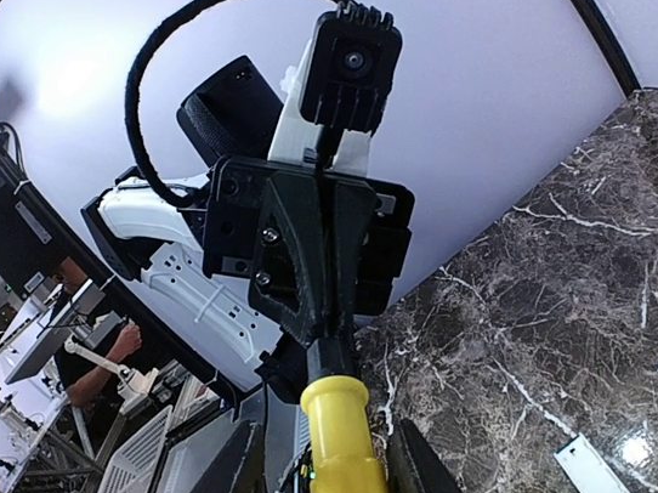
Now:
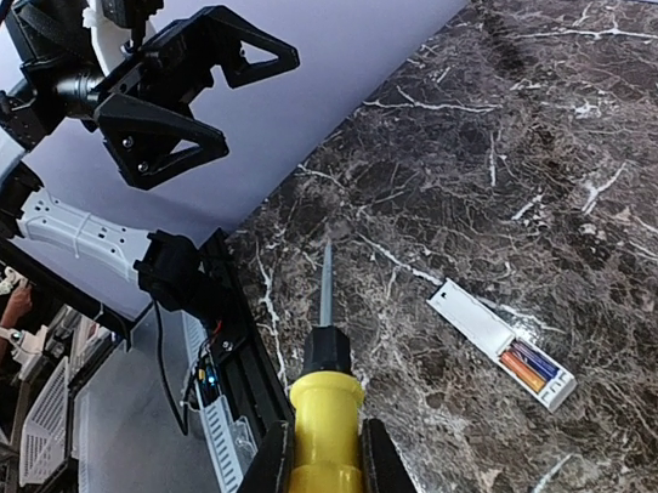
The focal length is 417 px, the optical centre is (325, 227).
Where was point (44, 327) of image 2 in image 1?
[155, 370]
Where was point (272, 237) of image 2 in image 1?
[403, 342]
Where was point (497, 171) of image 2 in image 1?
[648, 311]
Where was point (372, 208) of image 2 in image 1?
[511, 332]
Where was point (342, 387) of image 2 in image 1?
moved
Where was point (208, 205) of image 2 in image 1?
hidden
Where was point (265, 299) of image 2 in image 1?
[385, 408]
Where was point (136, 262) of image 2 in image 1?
[264, 354]
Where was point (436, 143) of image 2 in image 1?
[587, 268]
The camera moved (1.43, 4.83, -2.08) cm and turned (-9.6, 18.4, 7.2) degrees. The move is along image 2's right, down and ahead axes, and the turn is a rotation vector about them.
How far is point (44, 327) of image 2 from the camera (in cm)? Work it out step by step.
In image 1: (155, 370)
Lens distortion: too large to triangulate
Depth by eye: about 114.0 cm
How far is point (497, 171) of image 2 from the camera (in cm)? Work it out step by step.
In image 1: (648, 311)
Lens distortion: too large to triangulate
Depth by eye: about 42.8 cm
